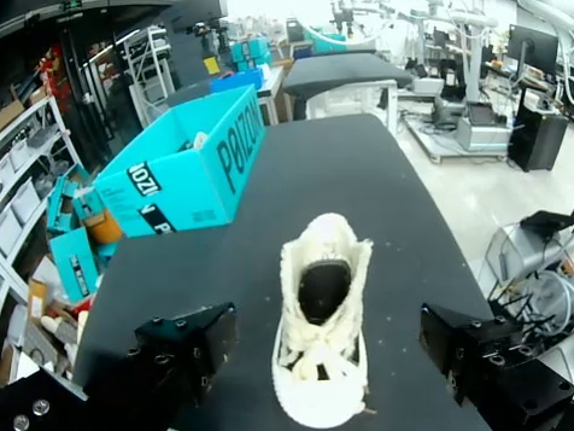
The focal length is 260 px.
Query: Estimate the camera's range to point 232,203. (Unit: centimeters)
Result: 47.2
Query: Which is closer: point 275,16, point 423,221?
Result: point 423,221
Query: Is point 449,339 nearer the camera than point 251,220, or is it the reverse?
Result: point 449,339
